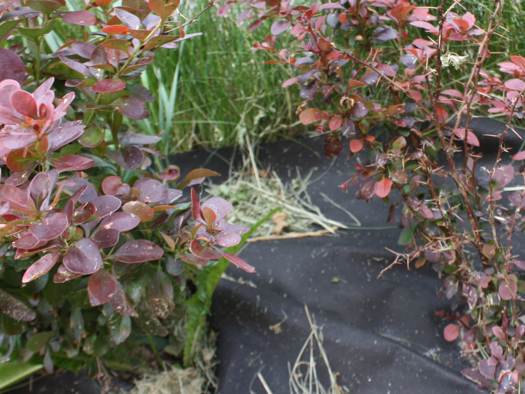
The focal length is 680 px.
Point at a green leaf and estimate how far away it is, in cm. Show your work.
Location: (206, 296)
Edge pixels: (185, 365), (277, 208)
Size in pixels = √((277 - 185)² + (365 - 208)²) = 182 px
Physical size ≈ 10.0 cm
Distance from the camera = focal length · physical size / size in pixels = 680 · 10.0 / 182 = 37.4 cm
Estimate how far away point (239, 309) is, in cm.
40.1
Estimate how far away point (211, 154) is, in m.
0.521
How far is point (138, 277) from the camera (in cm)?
29.5
